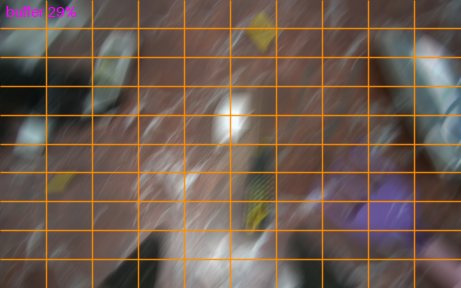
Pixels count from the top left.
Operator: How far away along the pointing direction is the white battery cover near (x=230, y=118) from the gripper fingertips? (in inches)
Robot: Something like 6.1 inches.
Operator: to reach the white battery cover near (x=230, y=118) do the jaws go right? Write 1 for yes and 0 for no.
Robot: 1
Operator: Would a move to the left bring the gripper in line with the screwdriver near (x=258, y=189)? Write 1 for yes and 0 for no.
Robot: 0
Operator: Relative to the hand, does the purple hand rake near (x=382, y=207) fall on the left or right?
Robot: Confirmed: right.
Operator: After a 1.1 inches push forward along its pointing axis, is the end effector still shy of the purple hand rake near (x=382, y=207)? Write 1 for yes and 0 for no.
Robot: 1
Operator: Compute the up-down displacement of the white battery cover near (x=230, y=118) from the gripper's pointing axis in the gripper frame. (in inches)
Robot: Should be 0.7 inches up.
